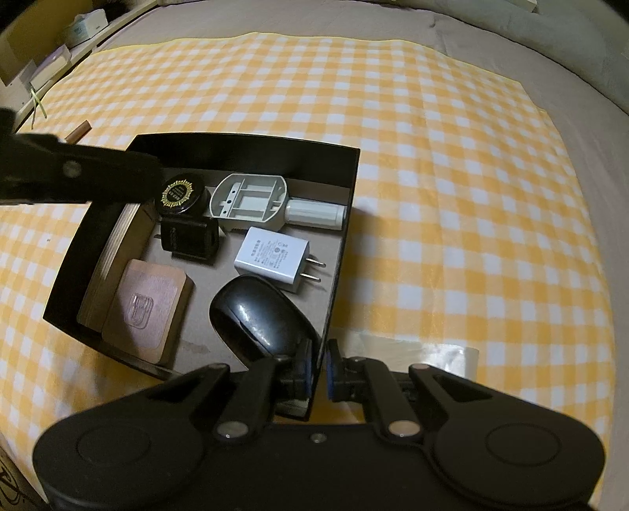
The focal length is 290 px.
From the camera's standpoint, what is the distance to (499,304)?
214 millimetres

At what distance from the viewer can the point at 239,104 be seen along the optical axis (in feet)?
1.025

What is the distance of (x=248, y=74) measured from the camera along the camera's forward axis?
1.117 ft

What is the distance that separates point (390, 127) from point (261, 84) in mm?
187

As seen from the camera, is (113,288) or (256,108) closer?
(113,288)

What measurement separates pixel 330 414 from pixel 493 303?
0.519 feet

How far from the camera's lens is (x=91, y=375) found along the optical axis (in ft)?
0.595

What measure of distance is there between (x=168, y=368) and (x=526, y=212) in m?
0.369

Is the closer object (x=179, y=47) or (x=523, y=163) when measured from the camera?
(x=523, y=163)

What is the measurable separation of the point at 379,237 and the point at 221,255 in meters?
0.130

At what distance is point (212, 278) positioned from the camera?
220 millimetres

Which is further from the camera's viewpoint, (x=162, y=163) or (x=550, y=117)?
(x=550, y=117)

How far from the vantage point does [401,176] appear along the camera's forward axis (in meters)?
0.263

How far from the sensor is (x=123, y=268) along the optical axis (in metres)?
0.203

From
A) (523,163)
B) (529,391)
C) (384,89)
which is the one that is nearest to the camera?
(529,391)

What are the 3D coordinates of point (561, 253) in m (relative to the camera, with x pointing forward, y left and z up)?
(0.237, -0.258, 0.020)

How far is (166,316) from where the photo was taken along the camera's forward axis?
7.53 inches

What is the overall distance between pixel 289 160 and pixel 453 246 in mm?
154

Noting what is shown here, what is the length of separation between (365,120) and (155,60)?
42.0 cm

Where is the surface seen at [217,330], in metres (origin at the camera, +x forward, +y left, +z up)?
(0.187, 0.071, -0.039)

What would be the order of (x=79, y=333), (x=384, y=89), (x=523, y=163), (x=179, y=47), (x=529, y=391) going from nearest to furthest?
(x=79, y=333)
(x=529, y=391)
(x=523, y=163)
(x=384, y=89)
(x=179, y=47)

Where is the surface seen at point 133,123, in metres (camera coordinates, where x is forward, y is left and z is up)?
(0.301, 0.259, 0.205)

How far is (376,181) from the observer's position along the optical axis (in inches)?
10.23
